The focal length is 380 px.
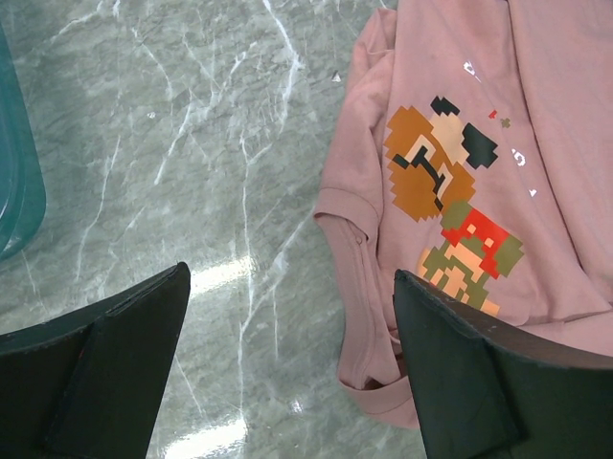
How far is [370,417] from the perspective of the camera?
30.6 centimetres

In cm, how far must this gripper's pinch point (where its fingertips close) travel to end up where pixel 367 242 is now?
16.6

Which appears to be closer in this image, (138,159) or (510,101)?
(138,159)

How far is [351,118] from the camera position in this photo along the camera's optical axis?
1.019 feet

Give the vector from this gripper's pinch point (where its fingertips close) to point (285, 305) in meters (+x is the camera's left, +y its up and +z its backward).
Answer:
(0.010, -0.045, -0.170)

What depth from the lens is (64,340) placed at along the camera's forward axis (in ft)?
0.248

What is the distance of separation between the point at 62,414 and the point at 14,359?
0.064 ft

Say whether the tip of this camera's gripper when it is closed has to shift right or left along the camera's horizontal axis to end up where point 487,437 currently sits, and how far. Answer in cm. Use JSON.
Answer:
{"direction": "right", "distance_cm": 4.2}

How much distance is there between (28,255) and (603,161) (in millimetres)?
538

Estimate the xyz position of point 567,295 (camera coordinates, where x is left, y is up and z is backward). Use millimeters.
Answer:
(-221, -54, -312)

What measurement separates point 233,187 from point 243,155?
32mm

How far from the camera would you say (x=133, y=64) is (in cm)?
35.0

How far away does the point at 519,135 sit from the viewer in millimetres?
364

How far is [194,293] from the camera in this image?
31.6 centimetres

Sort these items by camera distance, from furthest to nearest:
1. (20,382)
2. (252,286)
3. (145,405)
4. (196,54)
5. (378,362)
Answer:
(196,54) → (252,286) → (378,362) → (145,405) → (20,382)

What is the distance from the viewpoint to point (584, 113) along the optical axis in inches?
14.73

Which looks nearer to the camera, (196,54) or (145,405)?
(145,405)

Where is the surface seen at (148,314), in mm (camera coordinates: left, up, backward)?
(47, -25, -112)

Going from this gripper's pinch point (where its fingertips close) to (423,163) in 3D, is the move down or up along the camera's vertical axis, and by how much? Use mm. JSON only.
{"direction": "up", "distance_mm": 75}

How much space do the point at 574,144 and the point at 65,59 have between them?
49.6cm

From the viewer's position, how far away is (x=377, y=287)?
317mm

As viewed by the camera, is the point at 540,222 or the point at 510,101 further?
the point at 510,101

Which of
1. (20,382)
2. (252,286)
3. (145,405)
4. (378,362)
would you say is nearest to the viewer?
(20,382)

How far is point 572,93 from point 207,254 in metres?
0.395

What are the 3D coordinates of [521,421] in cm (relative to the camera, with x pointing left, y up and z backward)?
(-3.6, -3.2, -6.2)

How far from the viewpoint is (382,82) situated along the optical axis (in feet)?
1.033

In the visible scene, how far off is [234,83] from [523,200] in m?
0.288
